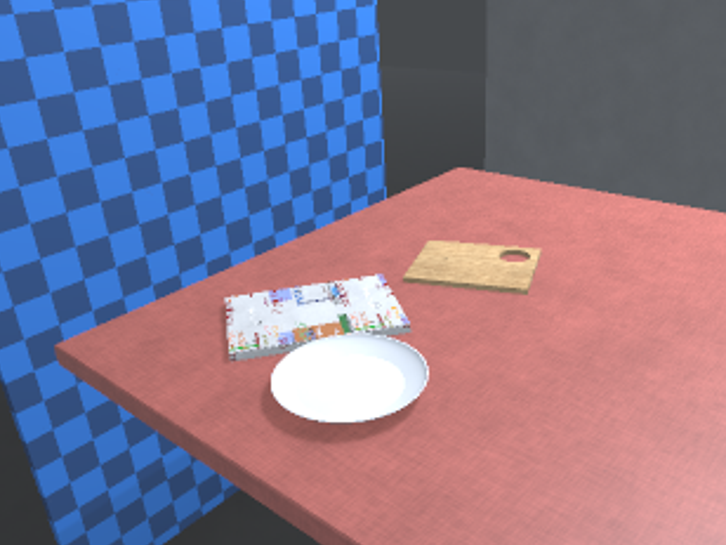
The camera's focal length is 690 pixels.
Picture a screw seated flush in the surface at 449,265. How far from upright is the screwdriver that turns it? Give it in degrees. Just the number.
0
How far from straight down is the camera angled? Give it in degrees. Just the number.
65
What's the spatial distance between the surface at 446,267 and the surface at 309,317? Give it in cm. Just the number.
22
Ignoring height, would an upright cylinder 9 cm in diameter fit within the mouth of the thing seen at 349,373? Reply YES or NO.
YES
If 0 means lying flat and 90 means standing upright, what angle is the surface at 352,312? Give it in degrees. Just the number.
0
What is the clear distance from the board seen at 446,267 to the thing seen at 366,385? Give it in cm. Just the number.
17
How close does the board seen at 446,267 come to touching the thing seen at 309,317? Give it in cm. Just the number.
3
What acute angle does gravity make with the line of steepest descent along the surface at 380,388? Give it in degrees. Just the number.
90
